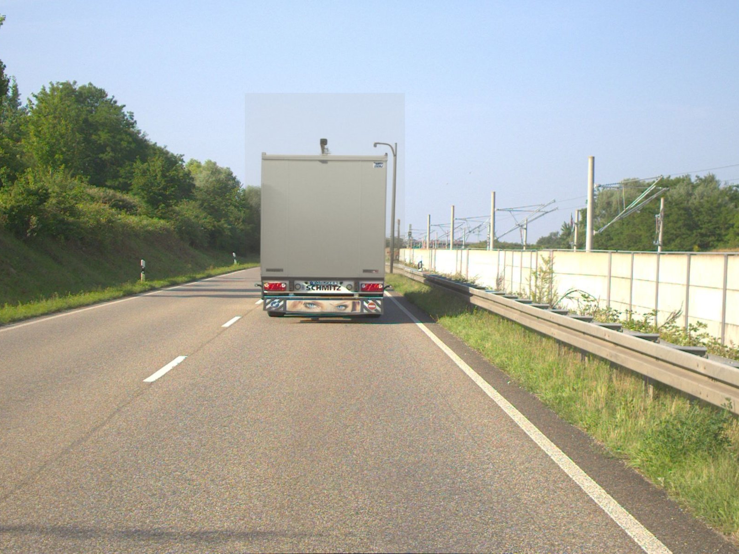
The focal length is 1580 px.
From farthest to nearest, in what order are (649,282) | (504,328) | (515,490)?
(649,282), (504,328), (515,490)

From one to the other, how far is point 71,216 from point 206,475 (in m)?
49.0

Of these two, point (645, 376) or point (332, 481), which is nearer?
point (332, 481)

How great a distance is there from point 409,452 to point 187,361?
868cm

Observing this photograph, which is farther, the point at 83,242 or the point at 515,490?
the point at 83,242

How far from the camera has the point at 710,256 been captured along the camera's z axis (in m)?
51.2

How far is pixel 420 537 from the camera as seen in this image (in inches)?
326

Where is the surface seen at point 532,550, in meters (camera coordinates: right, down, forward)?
(0.82, 1.37, 7.99)

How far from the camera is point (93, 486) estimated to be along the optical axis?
9.80 m

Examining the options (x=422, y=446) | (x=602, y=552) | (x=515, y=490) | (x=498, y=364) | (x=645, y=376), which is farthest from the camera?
(x=498, y=364)

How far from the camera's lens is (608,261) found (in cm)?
6850

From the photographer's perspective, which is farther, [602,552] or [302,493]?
[302,493]

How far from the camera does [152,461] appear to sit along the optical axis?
10956 mm

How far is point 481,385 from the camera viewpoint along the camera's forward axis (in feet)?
55.5

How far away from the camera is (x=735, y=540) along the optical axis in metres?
8.27

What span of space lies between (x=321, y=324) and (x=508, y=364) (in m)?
9.69

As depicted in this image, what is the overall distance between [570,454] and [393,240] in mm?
18570

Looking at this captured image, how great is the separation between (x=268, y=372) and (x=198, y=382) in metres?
1.63

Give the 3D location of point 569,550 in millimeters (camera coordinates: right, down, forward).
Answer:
(996, 1355, 7897)

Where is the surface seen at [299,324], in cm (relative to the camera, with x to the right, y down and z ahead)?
(-127, 87, 2895)

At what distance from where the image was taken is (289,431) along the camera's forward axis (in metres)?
12.7

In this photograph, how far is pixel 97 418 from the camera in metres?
13.6

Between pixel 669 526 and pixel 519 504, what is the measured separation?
1.03 meters
